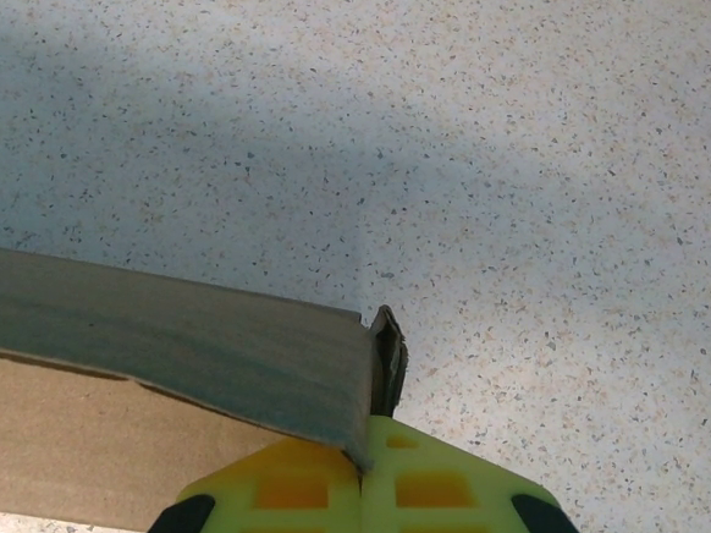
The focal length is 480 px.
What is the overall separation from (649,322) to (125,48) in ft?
1.180

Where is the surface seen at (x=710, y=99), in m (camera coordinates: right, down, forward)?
(0.235, -0.111, 0.314)

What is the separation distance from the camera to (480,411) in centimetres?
26.1

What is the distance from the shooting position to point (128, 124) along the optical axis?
11.26 inches

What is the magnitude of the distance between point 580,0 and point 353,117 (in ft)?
0.601

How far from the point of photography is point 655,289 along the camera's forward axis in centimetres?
28.3

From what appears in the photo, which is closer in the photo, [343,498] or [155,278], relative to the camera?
[343,498]

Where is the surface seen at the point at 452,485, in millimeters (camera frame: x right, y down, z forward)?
(14, 32, 69)

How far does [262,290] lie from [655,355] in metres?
0.229

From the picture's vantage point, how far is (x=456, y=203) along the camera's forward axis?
0.287 m

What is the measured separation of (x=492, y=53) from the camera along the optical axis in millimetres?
312

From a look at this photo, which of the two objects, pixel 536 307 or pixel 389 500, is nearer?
pixel 389 500

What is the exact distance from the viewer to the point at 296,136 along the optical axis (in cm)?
29.1

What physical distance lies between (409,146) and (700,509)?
0.847ft

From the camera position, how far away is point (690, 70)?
12.54 inches

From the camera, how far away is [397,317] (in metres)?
0.270

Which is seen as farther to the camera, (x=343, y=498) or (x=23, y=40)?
(x=23, y=40)
